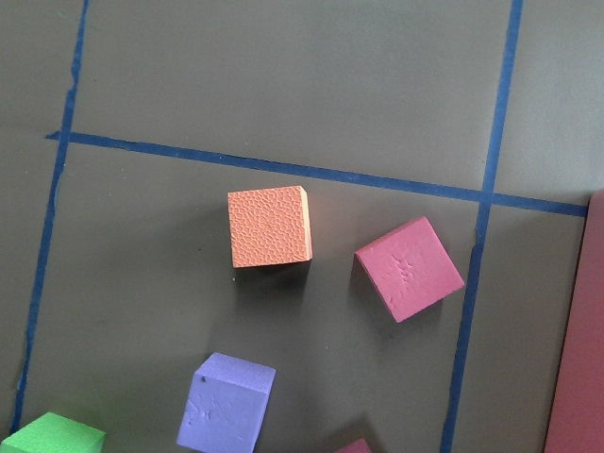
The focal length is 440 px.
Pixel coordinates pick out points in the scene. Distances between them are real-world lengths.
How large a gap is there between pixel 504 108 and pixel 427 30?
0.323 feet

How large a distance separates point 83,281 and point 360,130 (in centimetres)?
29.8

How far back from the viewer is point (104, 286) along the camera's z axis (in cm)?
41.5

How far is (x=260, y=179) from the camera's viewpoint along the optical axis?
0.41 m

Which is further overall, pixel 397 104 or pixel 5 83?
pixel 5 83

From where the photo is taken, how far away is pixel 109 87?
1.374 feet

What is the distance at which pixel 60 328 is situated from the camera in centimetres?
41.7

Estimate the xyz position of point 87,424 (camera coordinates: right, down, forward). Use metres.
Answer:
(-0.205, 0.189, 0.413)

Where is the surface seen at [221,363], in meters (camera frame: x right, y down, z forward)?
(-0.071, 0.121, 0.381)

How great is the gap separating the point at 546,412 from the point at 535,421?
1.2cm

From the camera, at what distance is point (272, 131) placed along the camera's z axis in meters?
0.41

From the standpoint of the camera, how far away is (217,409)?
345mm

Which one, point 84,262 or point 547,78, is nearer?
point 547,78

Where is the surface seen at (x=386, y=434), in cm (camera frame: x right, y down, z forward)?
(7.5, 18.8, 39.2)

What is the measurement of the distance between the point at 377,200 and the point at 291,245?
10.2 centimetres

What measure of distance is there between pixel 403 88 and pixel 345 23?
0.08 metres

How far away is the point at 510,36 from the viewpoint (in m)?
0.39

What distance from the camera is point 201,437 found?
0.34m

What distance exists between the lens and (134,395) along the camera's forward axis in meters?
0.41

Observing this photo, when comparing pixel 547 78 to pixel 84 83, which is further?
pixel 84 83

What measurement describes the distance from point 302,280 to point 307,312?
0.097 ft
